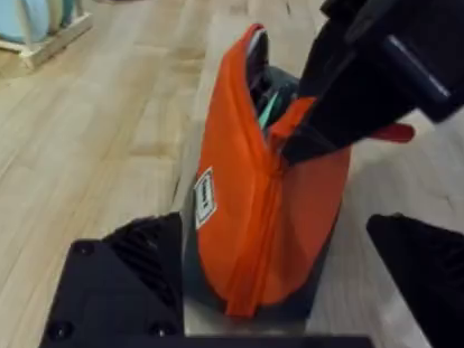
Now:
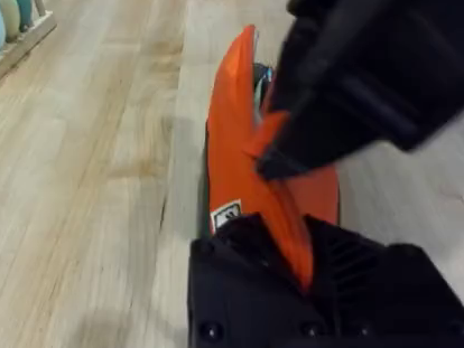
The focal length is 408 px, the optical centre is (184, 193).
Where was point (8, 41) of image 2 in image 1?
[49, 34]
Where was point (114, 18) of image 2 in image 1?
[145, 24]
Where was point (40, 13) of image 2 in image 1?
[79, 14]
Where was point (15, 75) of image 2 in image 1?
[51, 65]
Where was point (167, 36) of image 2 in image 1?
[192, 43]
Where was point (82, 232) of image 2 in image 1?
[102, 197]
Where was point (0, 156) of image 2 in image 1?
[34, 129]
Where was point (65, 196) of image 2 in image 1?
[90, 167]
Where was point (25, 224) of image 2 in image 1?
[52, 186]
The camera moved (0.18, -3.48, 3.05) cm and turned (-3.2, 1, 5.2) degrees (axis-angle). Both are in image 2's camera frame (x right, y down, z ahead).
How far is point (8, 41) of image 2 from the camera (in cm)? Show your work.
In image 1: (49, 34)
Lens distortion: small
With the camera's turn undone = (49, 34) rotated by (3.2, -1, -5.2) degrees = (22, 20)
Shift in y = 20 - 41 = -21 px
Pixels from centre = 20 - 193 = -173 px
Depth = (focal length × move down - pixels from centre × move ahead) / shift = (408 × (-3.48) - (-173) × 3.05) / (-21) = (-1419.84 - (-527.65)) / (-21) = -892.19 / (-21) = 42.5 cm
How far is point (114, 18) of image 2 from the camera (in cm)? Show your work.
In image 1: (145, 24)
Lens distortion: small
With the camera's turn undone = (145, 24) rotated by (3.2, -1, -5.2) degrees = (120, 1)
Shift in y = 1 - 18 = -17 px
Pixels from centre = 1 - 193 = -192 px
Depth = (focal length × move down - pixels from centre × move ahead) / shift = (408 × (-3.48) - (-192) × 3.05) / (-17) = (-1419.84 - (-585.6)) / (-17) = -834.24 / (-17) = 49.1 cm
